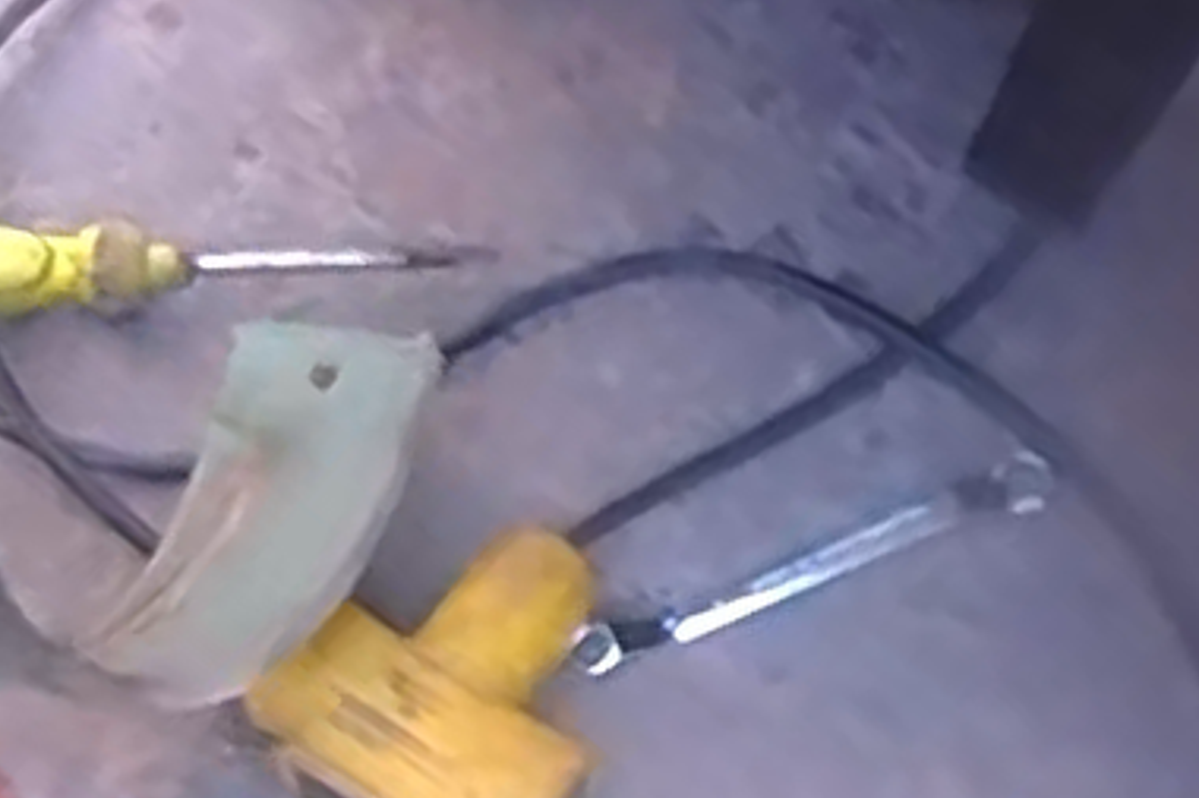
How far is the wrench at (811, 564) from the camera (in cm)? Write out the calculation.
Edge pixels: (570, 655), (1050, 472)
Actual size across the line of sight ≈ 13.5 cm
Apparent size = √((1050 − 570)² + (655 − 472)²) = 514 px
Focal length ≈ 1980 px
Depth = focal length × actual size / apparent size = 1980 × 13.5 / 514 = 52.0 cm
